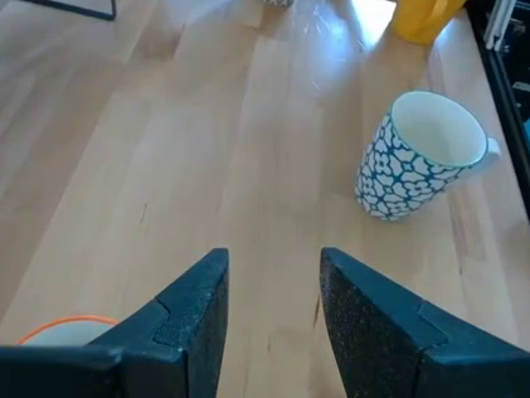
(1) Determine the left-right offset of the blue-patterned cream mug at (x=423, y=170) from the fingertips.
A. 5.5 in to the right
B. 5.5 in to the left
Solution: A
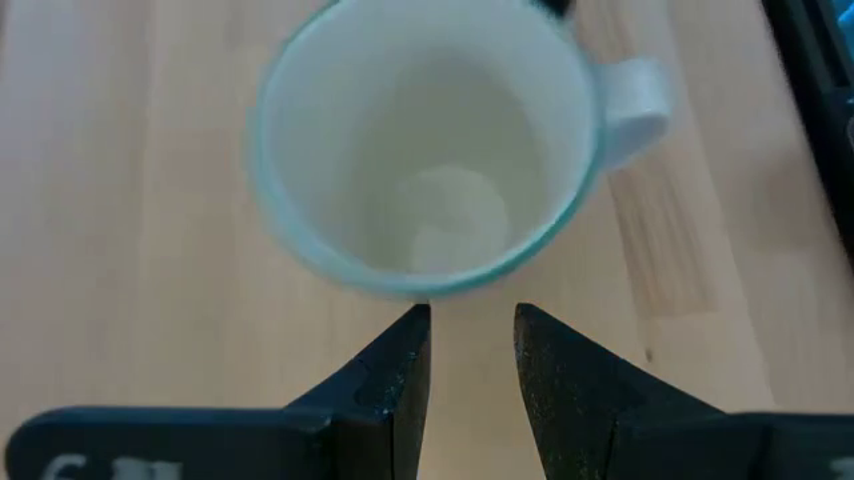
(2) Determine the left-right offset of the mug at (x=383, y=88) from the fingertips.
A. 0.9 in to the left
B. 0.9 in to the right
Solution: A
